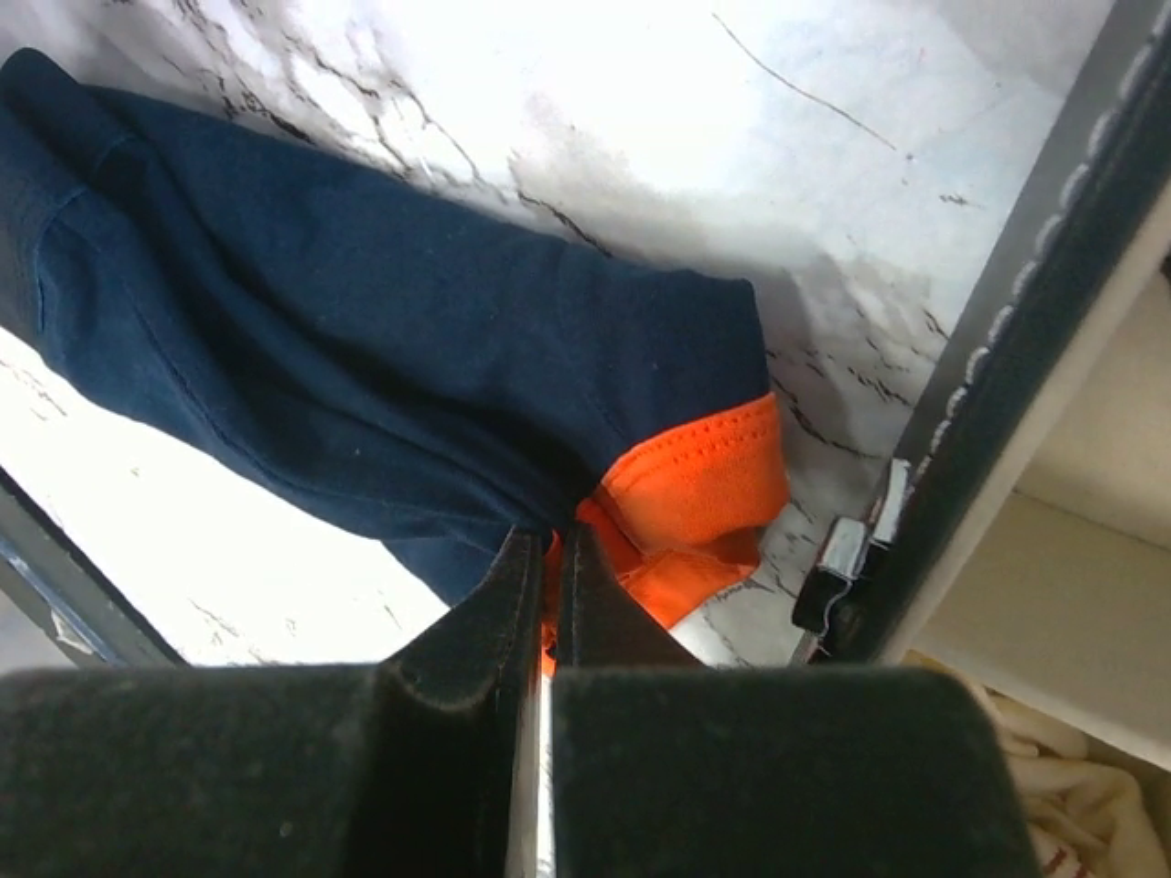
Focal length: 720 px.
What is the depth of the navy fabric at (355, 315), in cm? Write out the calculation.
True size ≈ 7.8 cm
Edges: (294, 504), (398, 184)
Size in pixels = √((398 - 294)² + (504 - 184)²) = 336 px
Distance = focal length × true size / size in pixels = 720 × 7.8 / 336 = 16.7 cm
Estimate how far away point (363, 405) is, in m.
0.161
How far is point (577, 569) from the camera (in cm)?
11.1
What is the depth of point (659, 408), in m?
0.134
